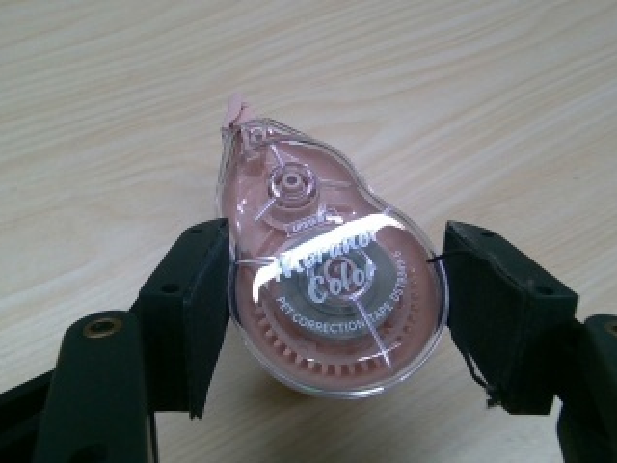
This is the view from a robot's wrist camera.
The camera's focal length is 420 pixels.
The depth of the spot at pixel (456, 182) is 17.3 centimeters.
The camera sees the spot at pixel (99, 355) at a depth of 6.1 centimeters.
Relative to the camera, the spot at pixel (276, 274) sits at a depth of 8.9 centimeters.
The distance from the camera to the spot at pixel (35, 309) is 13.4 centimeters.
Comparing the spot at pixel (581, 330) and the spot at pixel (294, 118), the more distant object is the spot at pixel (294, 118).
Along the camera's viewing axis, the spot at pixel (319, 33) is 21.9 centimeters out.
